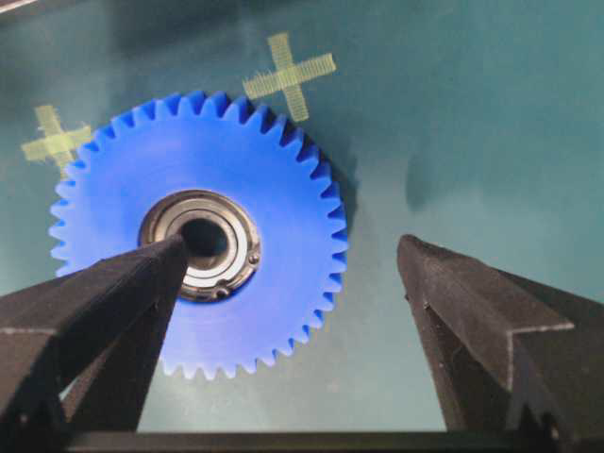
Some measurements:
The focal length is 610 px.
Q1. Is point x=416, y=70 more distant from the camera than 9.2cm?
A1. Yes.

Q2. Along the viewing direction, how far away is point x=113, y=356?
A2. 12.6cm.

Q3. What's the distance from my viewpoint to point x=135, y=22?
A3. 17.0cm.

Q4. Point x=393, y=376 is how far from point x=416, y=70?
A4. 9.9cm.

Q5. Looking at this photo, what's the depth of point x=424, y=172?
A5. 18.2cm.

Q6. Find the distance between point x=352, y=235 and the camera.
A6. 18.9cm.

Q7. Which of these two is further from the camera: point x=358, y=82, point x=393, y=376?
A7. Point x=393, y=376.

